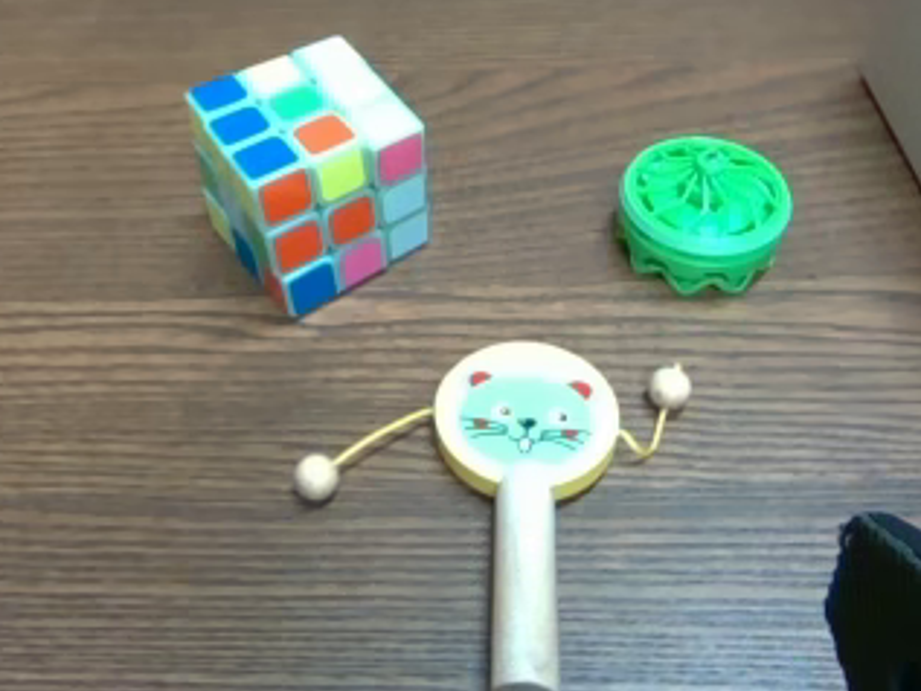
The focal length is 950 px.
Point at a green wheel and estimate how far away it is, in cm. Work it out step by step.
Position in the image: (707, 204)
Opposite edges: (620, 216), (788, 216)
Size in the image = 788 - 620 = 168 px
True size ~ 5.1 cm
Distance from the camera = focal length * true size / size in the image = 950 * 5.1 / 168 = 28.8 cm
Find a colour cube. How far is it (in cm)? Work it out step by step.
Position in the image: (306, 132)
Opposite edges: (263, 66), (368, 276)
Size in the image = sqrt((368 - 263)**2 + (276 - 66)**2) = 235 px
True size ~ 7.5 cm
Distance from the camera = focal length * true size / size in the image = 950 * 7.5 / 235 = 30.3 cm
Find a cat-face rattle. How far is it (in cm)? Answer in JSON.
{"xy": [527, 410], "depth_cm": 26.0}
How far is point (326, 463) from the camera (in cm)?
25.2
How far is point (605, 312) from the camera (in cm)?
29.6
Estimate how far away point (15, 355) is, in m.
0.299
